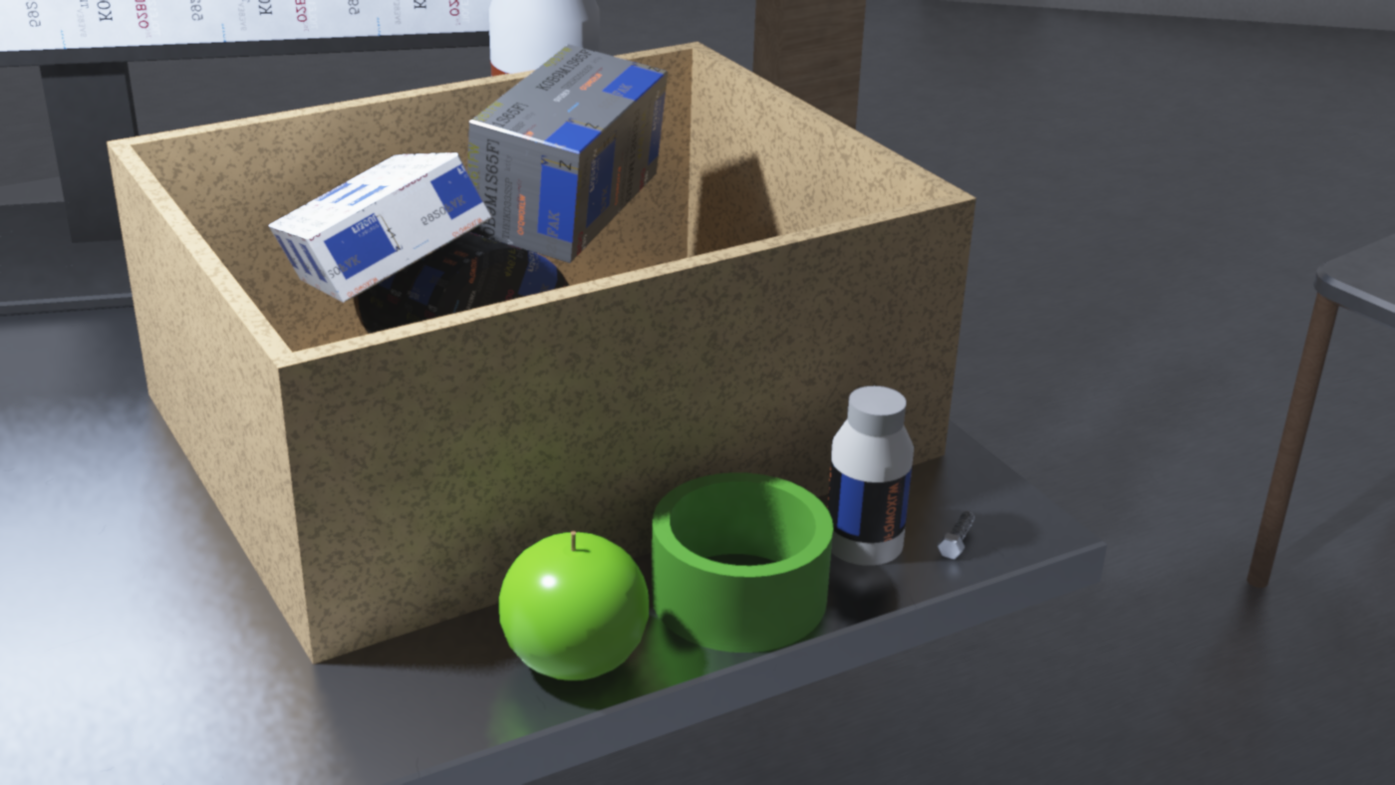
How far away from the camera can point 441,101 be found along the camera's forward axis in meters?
1.04

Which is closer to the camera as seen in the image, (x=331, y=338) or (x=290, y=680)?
(x=290, y=680)

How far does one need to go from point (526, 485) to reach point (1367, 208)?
285.8cm

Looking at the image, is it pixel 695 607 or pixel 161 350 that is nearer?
pixel 695 607

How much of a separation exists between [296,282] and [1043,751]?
118.3cm

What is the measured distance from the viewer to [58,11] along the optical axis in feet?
3.62

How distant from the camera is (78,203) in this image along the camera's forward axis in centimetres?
118.2

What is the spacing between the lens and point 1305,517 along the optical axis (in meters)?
2.33

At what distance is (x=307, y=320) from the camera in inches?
41.64

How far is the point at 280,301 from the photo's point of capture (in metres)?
1.04

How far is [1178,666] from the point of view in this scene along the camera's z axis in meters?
2.04

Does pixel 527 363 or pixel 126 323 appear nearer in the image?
pixel 527 363

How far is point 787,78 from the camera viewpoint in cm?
261.8

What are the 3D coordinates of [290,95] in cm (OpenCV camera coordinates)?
(-91.0, -66.5, 366.0)

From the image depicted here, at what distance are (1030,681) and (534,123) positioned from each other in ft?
4.23

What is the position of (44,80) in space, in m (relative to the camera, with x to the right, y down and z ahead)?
(-0.452, -0.216, 1.133)

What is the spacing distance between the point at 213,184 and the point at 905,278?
0.42m
